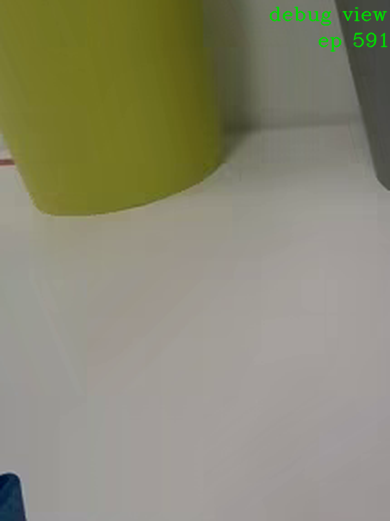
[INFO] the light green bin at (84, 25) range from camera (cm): 47.0
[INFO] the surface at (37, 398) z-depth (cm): 33.2
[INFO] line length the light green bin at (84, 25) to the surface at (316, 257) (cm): 21.6
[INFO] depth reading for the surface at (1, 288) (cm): 45.1
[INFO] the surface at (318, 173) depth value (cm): 50.6
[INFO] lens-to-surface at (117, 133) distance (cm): 50.4
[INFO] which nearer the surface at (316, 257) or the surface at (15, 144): surface at (316, 257)
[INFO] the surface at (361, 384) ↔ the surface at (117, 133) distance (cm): 28.7
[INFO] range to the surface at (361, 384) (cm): 28.2
